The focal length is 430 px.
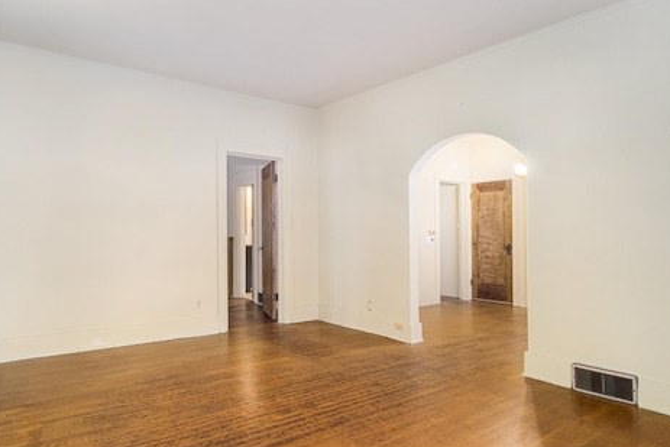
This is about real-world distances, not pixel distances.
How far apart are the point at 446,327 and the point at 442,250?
308cm

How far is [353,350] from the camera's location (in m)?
4.51

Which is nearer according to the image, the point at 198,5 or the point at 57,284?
the point at 198,5

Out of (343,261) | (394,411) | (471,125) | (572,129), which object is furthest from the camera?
(343,261)

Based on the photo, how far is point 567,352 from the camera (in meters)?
3.64

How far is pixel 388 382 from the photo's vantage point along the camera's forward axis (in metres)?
3.56

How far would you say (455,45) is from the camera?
4123mm

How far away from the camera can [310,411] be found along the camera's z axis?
2.92 m

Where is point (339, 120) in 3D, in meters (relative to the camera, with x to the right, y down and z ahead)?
(0.04, -1.38, 5.85)

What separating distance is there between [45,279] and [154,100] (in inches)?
87.1

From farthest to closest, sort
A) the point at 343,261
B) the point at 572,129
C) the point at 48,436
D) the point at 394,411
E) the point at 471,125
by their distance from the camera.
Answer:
the point at 343,261, the point at 471,125, the point at 572,129, the point at 394,411, the point at 48,436

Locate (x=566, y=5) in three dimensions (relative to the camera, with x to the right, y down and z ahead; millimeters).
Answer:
(1717, -1634, 3452)

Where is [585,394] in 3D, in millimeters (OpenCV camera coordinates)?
(1919, 1327, 3466)

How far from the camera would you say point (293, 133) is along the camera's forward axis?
590 centimetres

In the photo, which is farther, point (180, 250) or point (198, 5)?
point (180, 250)

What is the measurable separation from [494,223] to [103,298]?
651 centimetres

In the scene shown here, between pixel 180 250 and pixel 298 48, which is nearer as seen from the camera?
pixel 298 48

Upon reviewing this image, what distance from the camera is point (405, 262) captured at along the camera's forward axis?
4.96 metres

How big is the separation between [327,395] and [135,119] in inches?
138

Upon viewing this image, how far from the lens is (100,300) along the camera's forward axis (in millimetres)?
4243

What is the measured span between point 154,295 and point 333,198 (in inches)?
104

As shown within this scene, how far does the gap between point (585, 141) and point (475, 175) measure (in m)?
4.83

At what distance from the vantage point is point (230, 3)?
3211 millimetres
